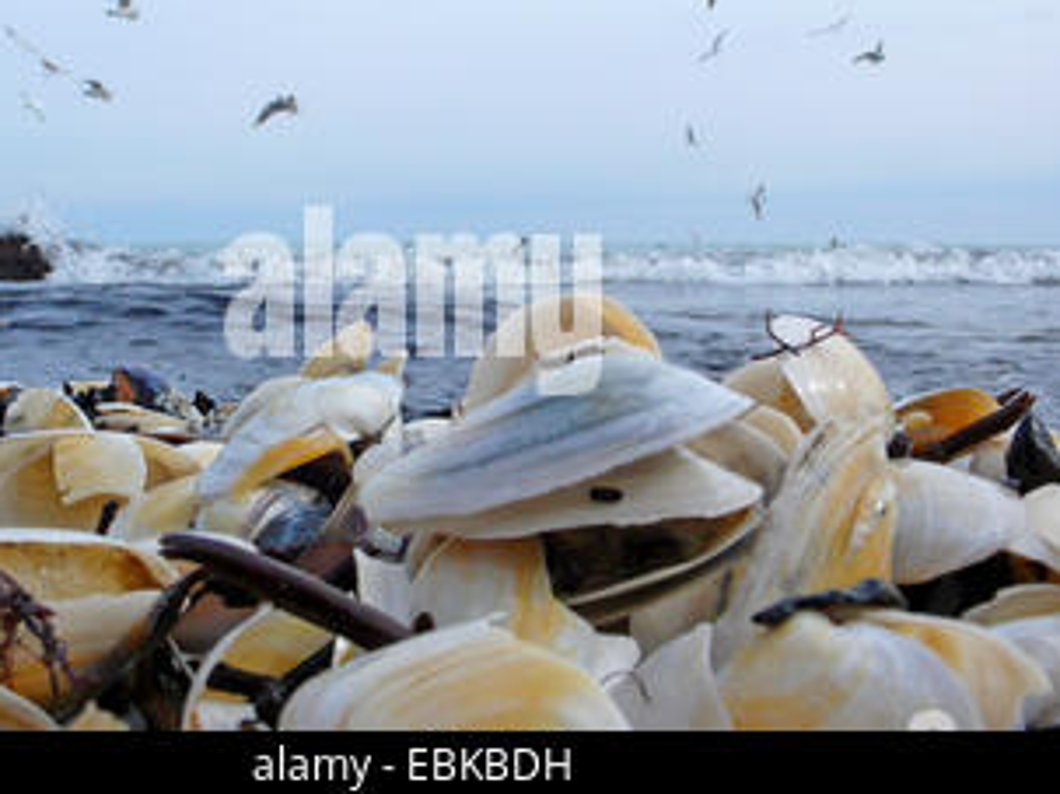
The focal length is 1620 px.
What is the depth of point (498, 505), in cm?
31.0
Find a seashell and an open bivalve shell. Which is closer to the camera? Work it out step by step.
Seashell: at (550, 438), depth ~ 32.0 cm
Open bivalve shell: at (456, 687), depth ~ 25.9 cm
Compare the depths: 25.9 < 32.0
Closer: open bivalve shell
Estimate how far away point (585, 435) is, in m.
0.319
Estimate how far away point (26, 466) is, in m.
0.401
